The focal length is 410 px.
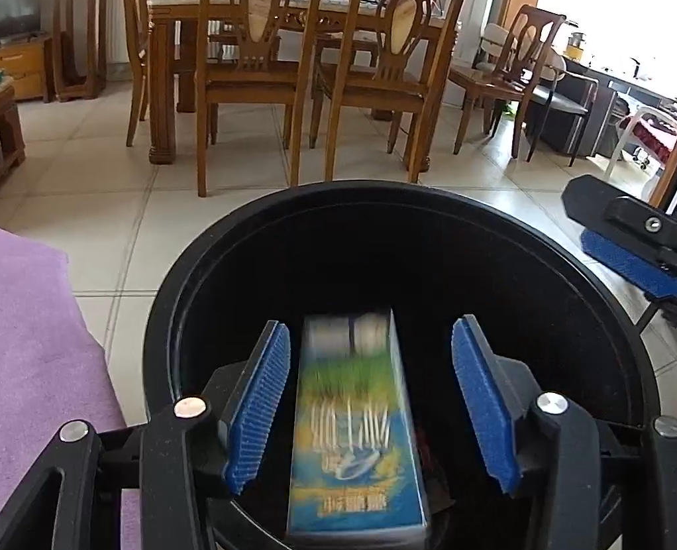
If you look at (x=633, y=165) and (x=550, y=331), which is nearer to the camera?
(x=550, y=331)

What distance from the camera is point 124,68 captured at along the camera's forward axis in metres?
2.71

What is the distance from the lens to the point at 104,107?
232.0cm

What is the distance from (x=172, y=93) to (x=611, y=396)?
2.01m

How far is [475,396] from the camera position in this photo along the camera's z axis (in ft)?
0.31

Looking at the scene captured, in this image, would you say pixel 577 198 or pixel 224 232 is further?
pixel 224 232

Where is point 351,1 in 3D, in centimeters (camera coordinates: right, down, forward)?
(3.1, -99.0, 125.8)

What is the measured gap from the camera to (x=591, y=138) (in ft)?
8.70

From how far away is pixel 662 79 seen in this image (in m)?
3.12

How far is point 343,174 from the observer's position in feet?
6.45

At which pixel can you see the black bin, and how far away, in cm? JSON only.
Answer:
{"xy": [446, 255], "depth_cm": 33.4}

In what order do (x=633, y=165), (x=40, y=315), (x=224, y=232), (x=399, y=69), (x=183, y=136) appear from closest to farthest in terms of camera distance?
(x=40, y=315)
(x=224, y=232)
(x=399, y=69)
(x=183, y=136)
(x=633, y=165)

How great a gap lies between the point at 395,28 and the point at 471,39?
2004 mm

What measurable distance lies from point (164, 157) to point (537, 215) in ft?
6.37

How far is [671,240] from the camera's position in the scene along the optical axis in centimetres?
11.6

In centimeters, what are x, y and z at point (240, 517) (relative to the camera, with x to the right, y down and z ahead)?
(-3.6, 8.6, 12.4)

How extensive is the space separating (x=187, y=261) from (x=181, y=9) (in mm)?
1627

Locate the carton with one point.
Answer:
(354, 432)

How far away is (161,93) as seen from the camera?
1616mm
